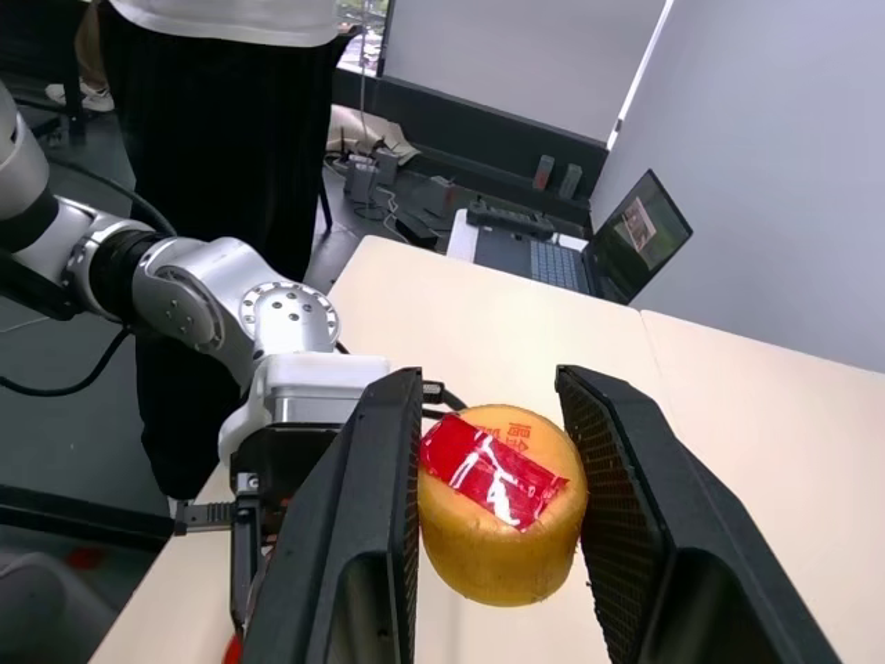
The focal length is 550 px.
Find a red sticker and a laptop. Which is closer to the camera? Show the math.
Red sticker: at (487, 471), depth: about 8.0 cm
Laptop: at (643, 234), depth: about 98.6 cm
Comparison: 8.0 < 98.6
Closer: red sticker
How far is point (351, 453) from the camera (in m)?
0.073
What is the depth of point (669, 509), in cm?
6.2
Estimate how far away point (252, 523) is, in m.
0.201
